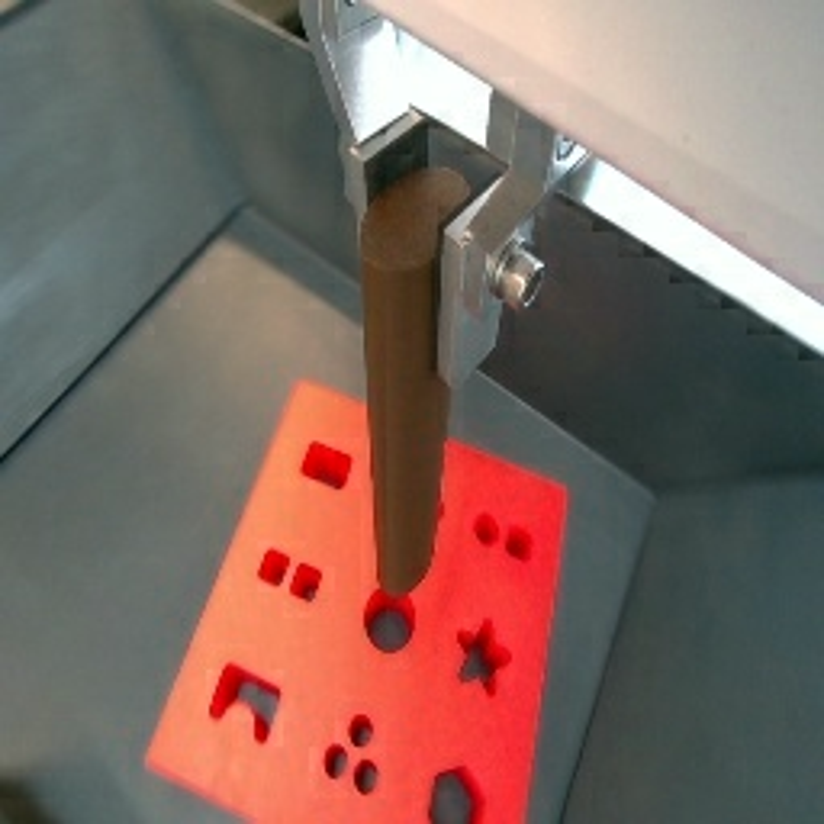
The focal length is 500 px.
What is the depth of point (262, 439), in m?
0.454
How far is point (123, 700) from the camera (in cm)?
36.5
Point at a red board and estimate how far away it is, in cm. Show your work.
Pixel: (284, 706)
Opposite edges: (221, 578), (537, 705)
Apparent span = √((537 − 221)² + (705 − 578)²) = 341 px
Physical span ≈ 22.6 cm
Distance = focal length × physical span / apparent span = 500 × 22.6 / 341 = 33.1 cm
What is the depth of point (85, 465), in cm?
43.6
